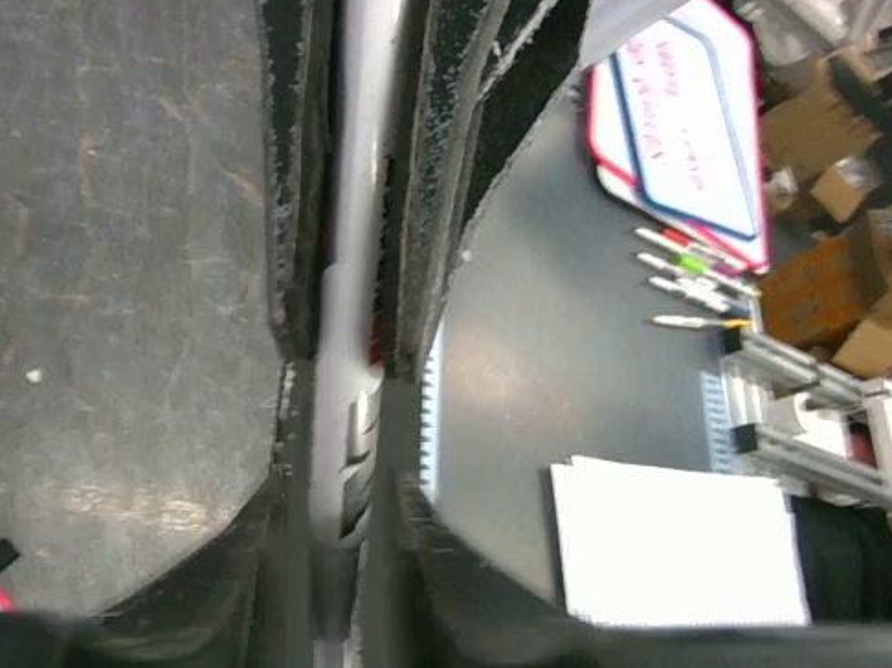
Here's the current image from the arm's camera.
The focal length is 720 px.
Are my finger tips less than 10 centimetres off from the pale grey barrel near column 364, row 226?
Yes
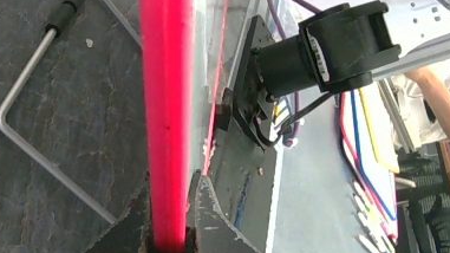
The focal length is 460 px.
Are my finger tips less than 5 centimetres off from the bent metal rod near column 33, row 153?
No
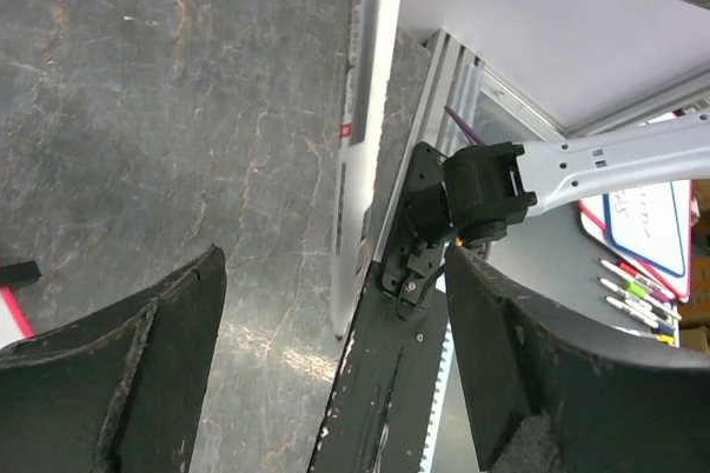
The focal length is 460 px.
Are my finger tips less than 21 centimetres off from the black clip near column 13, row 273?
No
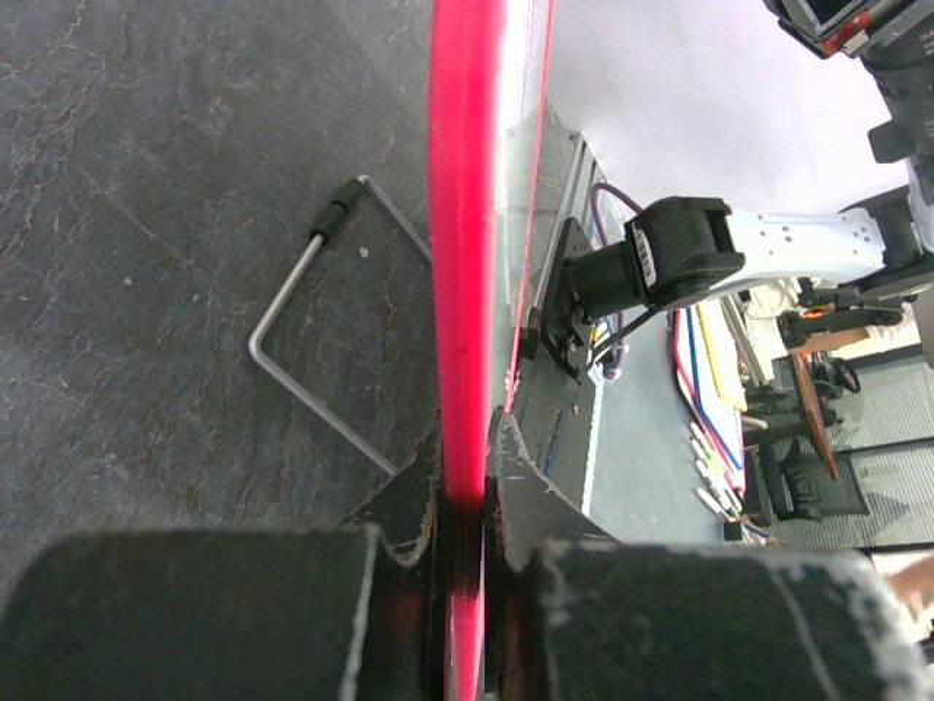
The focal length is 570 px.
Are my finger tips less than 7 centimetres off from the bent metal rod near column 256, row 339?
No
